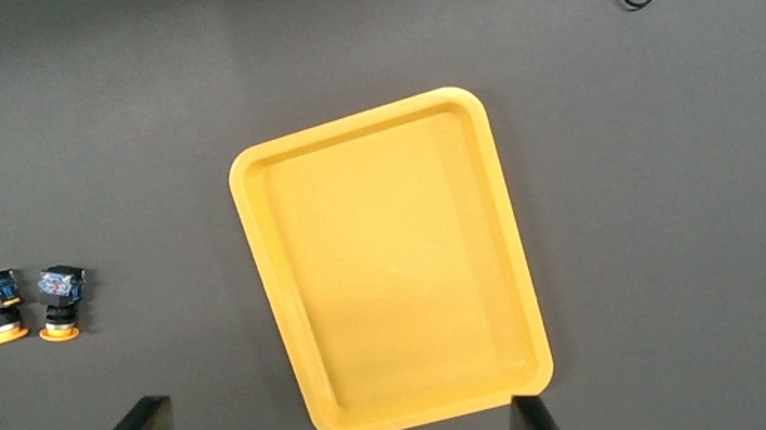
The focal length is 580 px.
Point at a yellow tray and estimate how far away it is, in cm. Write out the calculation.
Pixel: (375, 212)
Edge pixels: (348, 117), (438, 418)
Span in pixels = √((438 − 348)² + (418 − 117)²) = 314 px
True span ≈ 33.3 cm
Depth = focal length × true span / span in pixels = 580 × 33.3 / 314 = 61.5 cm
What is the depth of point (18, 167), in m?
0.64
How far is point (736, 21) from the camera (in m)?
0.55
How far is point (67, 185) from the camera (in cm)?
63.6
